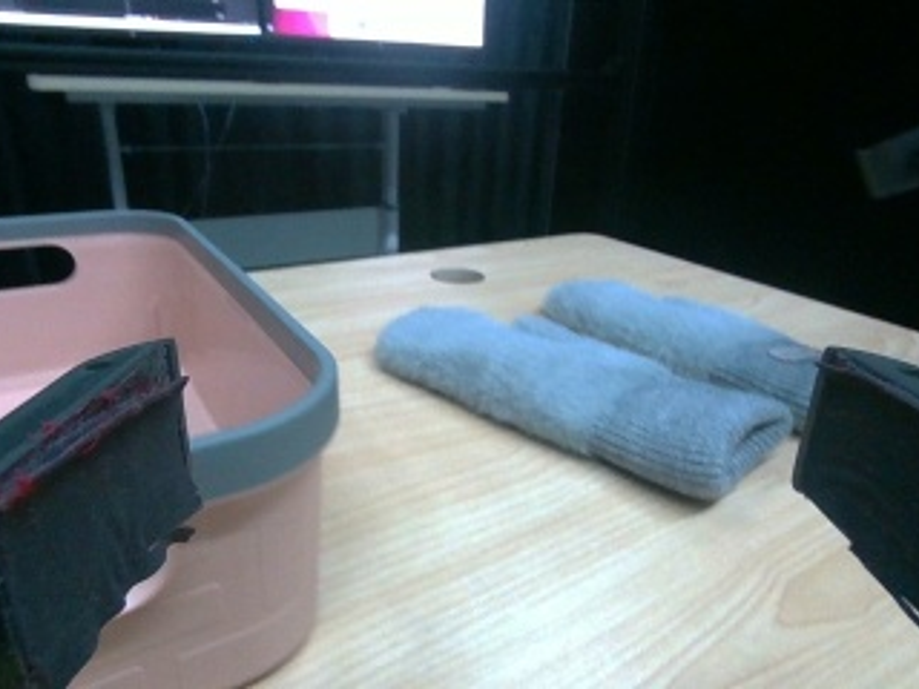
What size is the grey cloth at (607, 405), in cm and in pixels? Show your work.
Real size: about 21.0 cm
Edge pixels: (387, 330), (762, 458)
Size in the image = sqrt((762 - 387)^2 + (458 - 330)^2) = 396 px
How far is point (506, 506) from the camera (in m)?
0.262
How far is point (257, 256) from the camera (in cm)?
160.5
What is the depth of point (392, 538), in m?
0.241
